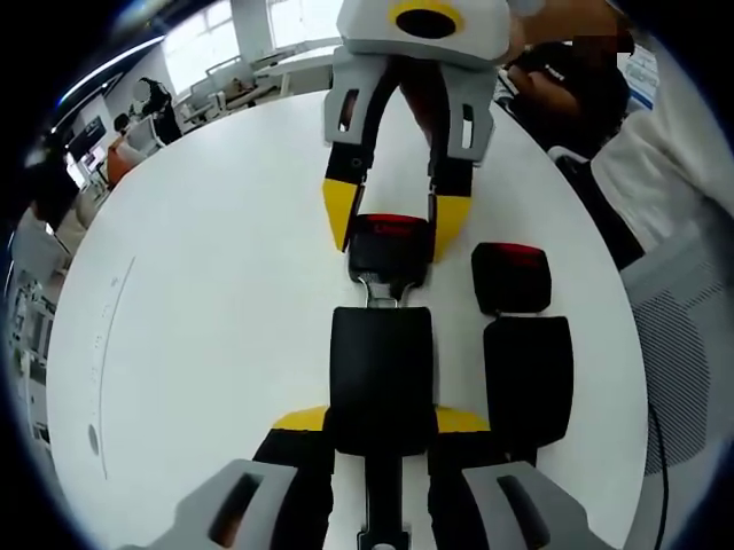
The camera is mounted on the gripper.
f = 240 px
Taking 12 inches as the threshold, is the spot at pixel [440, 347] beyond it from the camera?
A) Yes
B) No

B) No

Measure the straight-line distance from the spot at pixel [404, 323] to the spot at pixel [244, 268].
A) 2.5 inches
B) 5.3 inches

B) 5.3 inches

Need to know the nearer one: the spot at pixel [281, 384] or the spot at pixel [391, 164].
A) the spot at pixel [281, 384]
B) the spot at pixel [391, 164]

A) the spot at pixel [281, 384]

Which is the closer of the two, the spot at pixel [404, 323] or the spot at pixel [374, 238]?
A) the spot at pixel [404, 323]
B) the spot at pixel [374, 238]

A) the spot at pixel [404, 323]

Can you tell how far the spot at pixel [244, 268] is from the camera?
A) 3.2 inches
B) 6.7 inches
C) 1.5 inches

B) 6.7 inches

